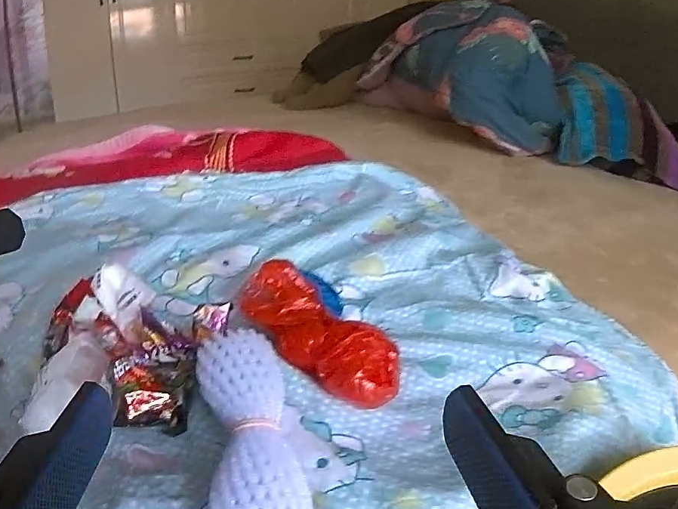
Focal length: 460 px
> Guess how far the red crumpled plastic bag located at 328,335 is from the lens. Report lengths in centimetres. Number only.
31.4
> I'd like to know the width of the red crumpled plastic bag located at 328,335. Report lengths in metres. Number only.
0.049
